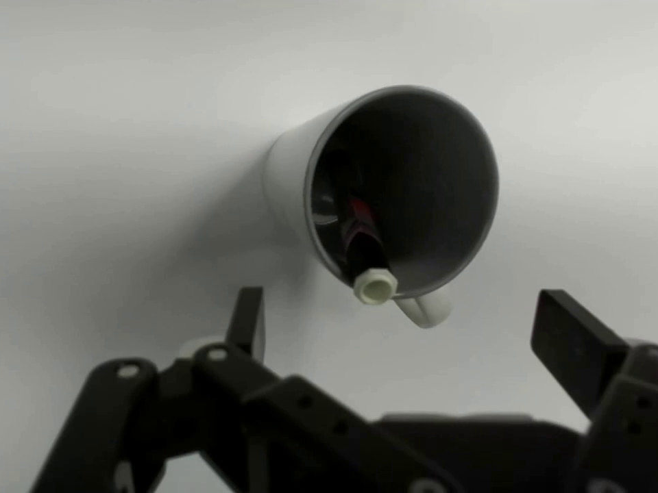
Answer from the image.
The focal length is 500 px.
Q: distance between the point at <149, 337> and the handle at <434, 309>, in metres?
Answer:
0.177
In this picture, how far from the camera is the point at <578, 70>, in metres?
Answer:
0.366
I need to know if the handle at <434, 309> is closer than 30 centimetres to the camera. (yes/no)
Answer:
Yes.
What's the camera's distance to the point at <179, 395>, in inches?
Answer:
4.3
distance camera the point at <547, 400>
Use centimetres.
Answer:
40.9
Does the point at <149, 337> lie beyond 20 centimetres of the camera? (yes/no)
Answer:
Yes.
